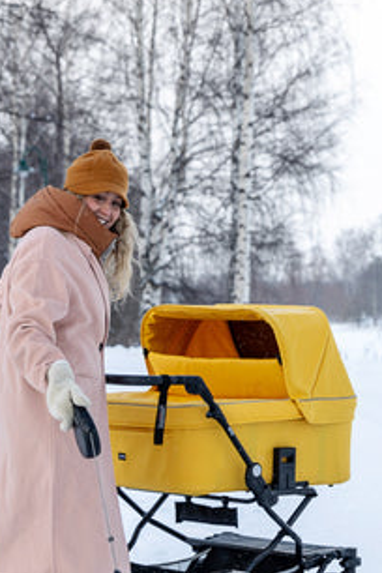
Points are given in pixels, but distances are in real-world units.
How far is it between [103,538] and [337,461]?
1282 millimetres

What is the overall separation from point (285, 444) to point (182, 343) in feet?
3.10

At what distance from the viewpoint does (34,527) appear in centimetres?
448

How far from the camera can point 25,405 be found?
4526 mm

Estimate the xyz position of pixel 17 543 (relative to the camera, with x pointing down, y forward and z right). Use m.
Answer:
(0.89, 4.50, -0.60)

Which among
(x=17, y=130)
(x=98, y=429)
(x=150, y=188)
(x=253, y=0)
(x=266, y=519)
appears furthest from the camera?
(x=17, y=130)

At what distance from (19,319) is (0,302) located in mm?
284

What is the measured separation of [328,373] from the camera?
537 cm

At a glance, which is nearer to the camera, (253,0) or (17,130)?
(253,0)

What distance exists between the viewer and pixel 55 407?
13.4 ft

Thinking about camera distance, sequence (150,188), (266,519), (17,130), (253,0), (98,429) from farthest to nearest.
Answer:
(17,130)
(150,188)
(253,0)
(266,519)
(98,429)

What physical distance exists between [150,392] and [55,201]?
126 cm

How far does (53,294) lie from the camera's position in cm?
445

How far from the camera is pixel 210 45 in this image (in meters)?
26.8

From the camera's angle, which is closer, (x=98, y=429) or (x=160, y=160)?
(x=98, y=429)

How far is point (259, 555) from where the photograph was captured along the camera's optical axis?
5142 millimetres

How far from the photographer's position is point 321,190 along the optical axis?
2767cm

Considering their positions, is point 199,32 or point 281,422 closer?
point 281,422

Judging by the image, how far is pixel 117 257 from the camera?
4.87 metres

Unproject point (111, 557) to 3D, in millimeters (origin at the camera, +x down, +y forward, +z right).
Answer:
(955, 4588, -279)

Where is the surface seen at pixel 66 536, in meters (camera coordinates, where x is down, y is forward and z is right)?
(0.86, 4.47, -0.43)

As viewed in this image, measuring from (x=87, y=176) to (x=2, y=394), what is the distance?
0.82 metres

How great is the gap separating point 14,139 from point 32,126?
1513mm
